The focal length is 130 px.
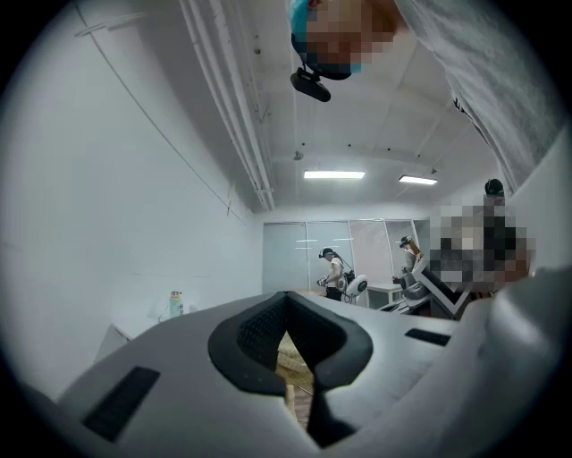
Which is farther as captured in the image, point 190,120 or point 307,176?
point 307,176

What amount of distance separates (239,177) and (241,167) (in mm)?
321

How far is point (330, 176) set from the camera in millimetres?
2397

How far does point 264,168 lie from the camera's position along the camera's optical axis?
2.092 meters

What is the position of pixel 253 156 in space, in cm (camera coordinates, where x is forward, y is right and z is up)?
(191.7, -49.6, 109.3)

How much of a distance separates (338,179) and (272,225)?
222.1 cm

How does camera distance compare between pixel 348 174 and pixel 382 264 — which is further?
pixel 382 264

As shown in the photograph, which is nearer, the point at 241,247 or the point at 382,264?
the point at 241,247

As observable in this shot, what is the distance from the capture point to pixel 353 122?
6.859ft

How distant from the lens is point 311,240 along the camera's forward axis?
3201mm

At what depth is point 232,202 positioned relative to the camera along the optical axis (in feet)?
7.404

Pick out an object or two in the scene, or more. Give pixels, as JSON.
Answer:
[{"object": "garment", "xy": [295, 359]}]

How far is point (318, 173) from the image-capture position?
2.333 m

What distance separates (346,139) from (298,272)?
10.367ft

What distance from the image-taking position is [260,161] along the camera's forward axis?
6.317 feet

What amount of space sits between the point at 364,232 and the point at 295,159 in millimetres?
2508

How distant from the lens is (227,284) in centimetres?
185.8

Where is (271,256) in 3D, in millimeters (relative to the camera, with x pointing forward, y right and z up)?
(3137, -337, -684)
